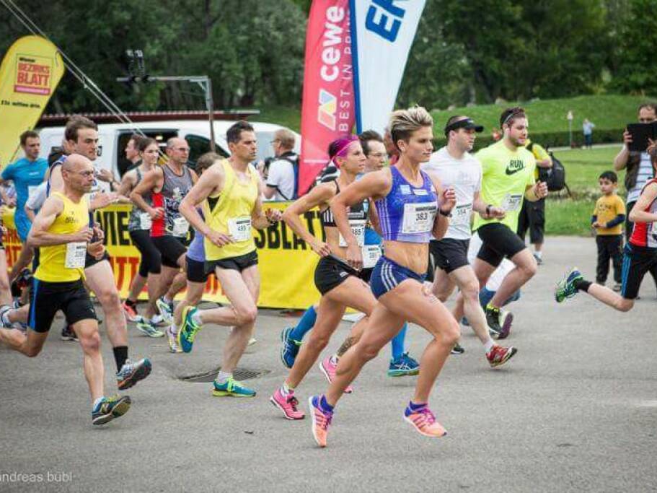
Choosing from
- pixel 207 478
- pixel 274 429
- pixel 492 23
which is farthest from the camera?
pixel 492 23

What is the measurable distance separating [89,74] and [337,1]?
119ft

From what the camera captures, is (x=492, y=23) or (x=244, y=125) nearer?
(x=244, y=125)

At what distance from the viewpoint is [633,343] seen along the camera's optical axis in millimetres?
9016

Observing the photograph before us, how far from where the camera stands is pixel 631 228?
32.5 feet

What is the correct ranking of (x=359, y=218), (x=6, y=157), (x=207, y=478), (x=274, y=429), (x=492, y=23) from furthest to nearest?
(x=492, y=23), (x=6, y=157), (x=359, y=218), (x=274, y=429), (x=207, y=478)

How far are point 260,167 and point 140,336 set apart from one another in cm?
331

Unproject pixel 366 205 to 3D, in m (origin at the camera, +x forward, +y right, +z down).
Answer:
(7.88, 0.29, -0.32)

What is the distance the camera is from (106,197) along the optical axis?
25.7ft

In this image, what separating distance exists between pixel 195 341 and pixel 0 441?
3.87 metres

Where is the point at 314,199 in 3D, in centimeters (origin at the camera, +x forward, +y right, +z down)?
(724, -10, -33)

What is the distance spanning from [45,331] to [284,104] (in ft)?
156

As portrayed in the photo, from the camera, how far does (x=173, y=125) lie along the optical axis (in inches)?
763

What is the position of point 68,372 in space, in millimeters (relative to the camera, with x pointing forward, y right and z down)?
(8839, -2245, 1082)

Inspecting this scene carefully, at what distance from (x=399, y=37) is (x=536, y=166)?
2639 millimetres

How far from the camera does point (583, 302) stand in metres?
11.7

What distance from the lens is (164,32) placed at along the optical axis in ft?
149

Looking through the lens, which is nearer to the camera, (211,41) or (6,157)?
(6,157)

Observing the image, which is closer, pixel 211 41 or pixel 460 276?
pixel 460 276

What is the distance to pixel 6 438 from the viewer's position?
655cm

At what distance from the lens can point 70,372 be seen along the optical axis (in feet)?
28.9

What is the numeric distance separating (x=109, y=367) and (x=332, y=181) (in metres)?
2.97

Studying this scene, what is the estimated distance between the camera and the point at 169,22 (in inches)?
1866
